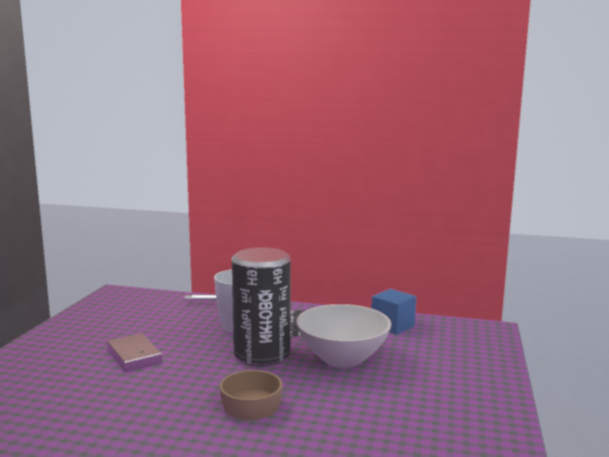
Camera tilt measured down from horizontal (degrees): 14°
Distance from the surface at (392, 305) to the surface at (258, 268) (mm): 204 mm
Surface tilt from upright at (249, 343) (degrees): 0°
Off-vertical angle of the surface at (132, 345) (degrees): 90°
